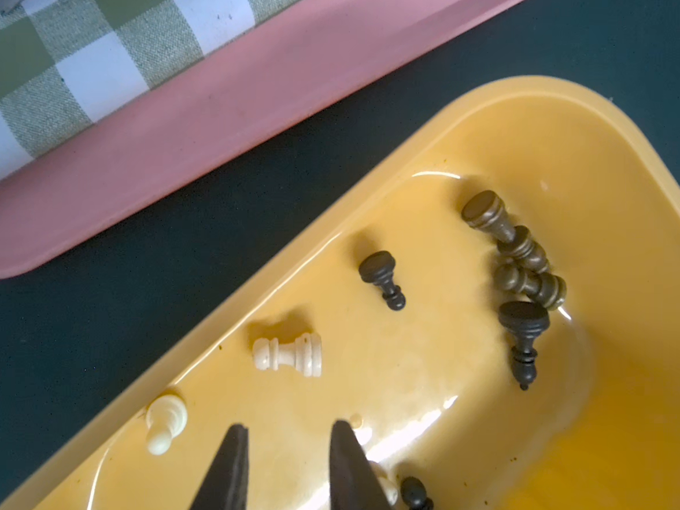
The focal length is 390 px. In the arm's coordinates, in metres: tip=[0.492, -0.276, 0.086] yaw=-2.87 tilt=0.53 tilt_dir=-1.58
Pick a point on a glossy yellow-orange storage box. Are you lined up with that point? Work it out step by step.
Glossy yellow-orange storage box: at (676, 232)
Going straight down, the gripper lands at: (263, 373)
Gap right in the image ≈ 0.128 m
Gap up in the image ≈ 0.052 m
Image right, in the arm's axes = (cos(yaw), sin(yaw)) = (cos(-2.87), sin(-2.87)) = (-0.963, -0.268)
Image up, in the arm's axes = (-sin(yaw), cos(yaw)) = (0.268, -0.963)
Move = gap right × image right + gap up × image up = 0.128 × (-0.963, -0.268) + 0.052 × (0.268, -0.963) = (-0.109, -0.084) m
New position = tip + move = (0.492, -0.276) + (-0.109, -0.084) = (0.383, -0.360) m
Length of the move = √((-0.109)² + (-0.084)²) = 0.138 m
Lined up (within 0.02 m)? 0.138 ≥ 0.02, so no
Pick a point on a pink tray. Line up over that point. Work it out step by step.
Pink tray: at (277, 93)
Going straight down, the gripper lands at: (263, 373)
Gap right in the image ≈ 0.006 m
Gap up in the image ≈ 0.106 m
Image right, in the arm's axes = (cos(yaw), sin(yaw)) = (cos(-2.87), sin(-2.87)) = (-0.963, -0.268)
Image up, in the arm's axes = (-sin(yaw), cos(yaw)) = (0.268, -0.963)
Move = gap right × image right + gap up × image up = 0.006 × (-0.963, -0.268) + 0.106 × (0.268, -0.963) = (0.023, -0.104) m
New position = tip + move = (0.492, -0.276) + (0.023, -0.104) = (0.515, -0.380) m
Length of the move = √(0.023² + (-0.104)²) = 0.107 m
Lined up to begin with (within 0.02 m)? 0.107 ≥ 0.02, so no
